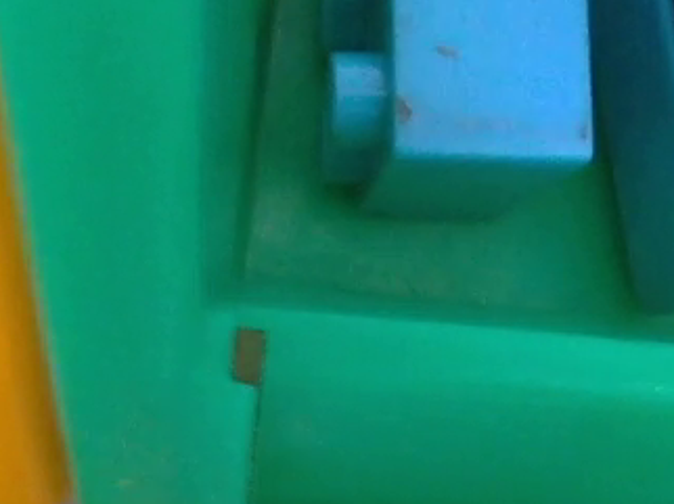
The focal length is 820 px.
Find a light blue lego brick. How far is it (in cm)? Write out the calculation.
Position in the image: (459, 47)
Edge pixels: (327, 6), (585, 6)
Span in pixels = 585 - 327 = 258 px
Real span: about 2.6 cm
Distance = focal length * real span / span in pixels = 820 * 2.6 / 258 = 8.3 cm
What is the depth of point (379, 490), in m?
0.070
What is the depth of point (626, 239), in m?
0.101
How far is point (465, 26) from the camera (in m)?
0.077
